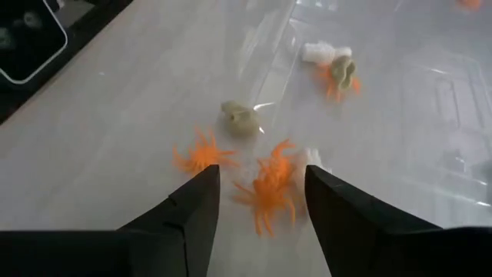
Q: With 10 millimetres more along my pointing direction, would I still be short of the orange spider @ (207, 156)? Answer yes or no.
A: yes
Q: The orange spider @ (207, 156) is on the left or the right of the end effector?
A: left
